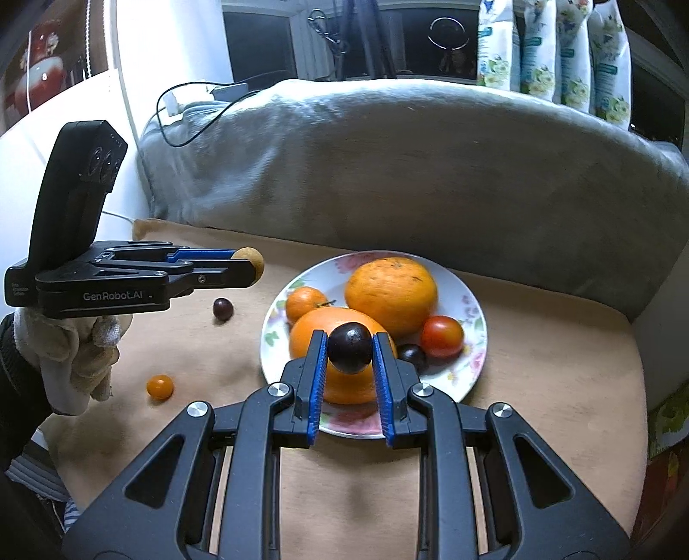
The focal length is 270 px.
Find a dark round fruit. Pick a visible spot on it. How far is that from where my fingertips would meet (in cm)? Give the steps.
Where the fingertips would meet: pixel (348, 346), depth ~ 12.9 cm
Dark round fruit: pixel (350, 343), depth ~ 11.5 cm
Forward = object depth - fingertip depth = 11.5 - 12.9 = -1.4 cm
Right of the fingertips ~ 0.1 cm
Down from the fingertips ~ -0.6 cm
Straight-line distance = sqrt(forward**2 + right**2 + down**2) = sqrt((-1.4)**2 + 0.1**2 + (-0.6)**2) = 1.5 cm
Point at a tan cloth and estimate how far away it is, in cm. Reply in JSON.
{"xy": [563, 356], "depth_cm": 16.6}
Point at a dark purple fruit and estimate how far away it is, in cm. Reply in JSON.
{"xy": [223, 309], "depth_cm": 25.3}
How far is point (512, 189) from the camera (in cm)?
17.6
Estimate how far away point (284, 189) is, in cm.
25.9
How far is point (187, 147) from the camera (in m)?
0.291
